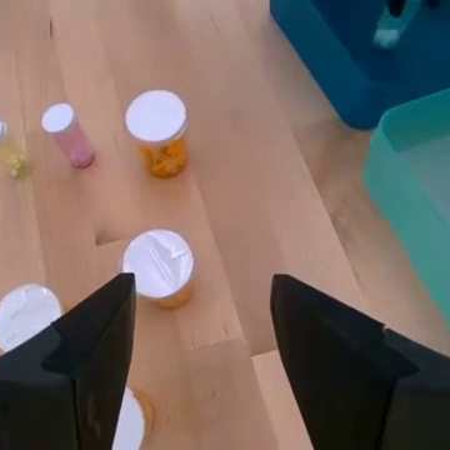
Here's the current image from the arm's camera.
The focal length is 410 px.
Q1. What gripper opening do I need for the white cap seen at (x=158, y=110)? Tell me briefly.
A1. The breadth of the white cap seen at (x=158, y=110) is about 0.044 m.

